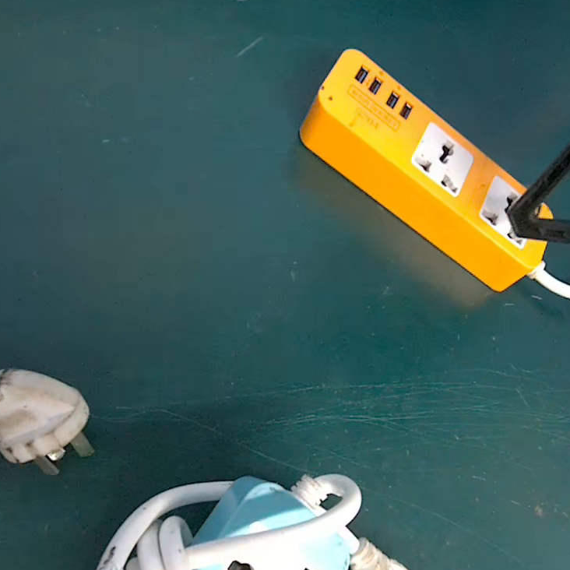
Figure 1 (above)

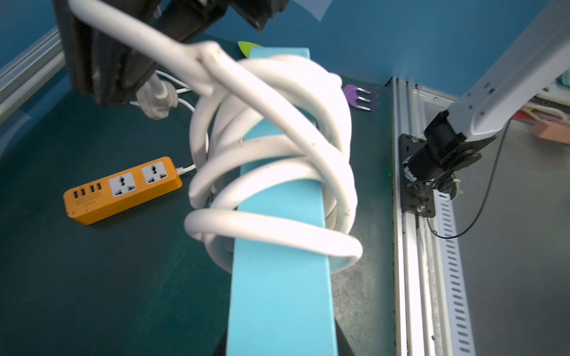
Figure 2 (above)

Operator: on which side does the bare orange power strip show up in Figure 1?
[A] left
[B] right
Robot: [B] right
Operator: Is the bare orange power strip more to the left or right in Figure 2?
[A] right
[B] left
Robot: [B] left
